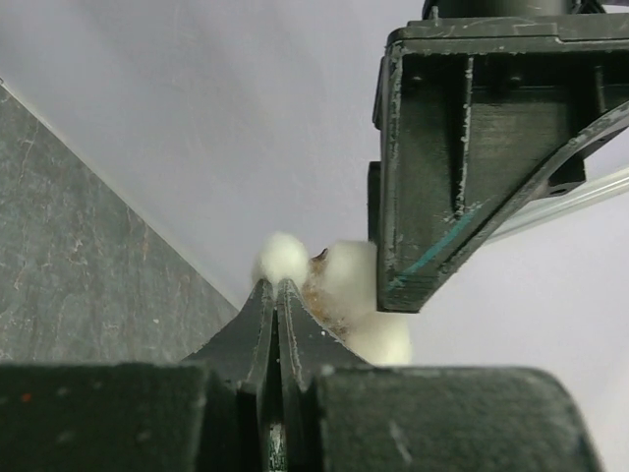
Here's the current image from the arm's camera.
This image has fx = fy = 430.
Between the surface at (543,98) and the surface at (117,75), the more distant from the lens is the surface at (117,75).
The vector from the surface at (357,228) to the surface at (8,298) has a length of 55.6 cm.
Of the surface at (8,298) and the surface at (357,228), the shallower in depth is the surface at (8,298).
